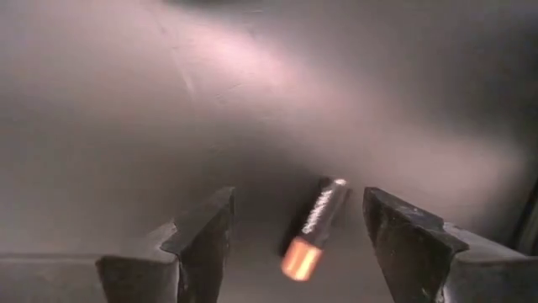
Is the fingertip distance to the black-and-copper battery shorter than 4.1 cm? (yes/no)
no
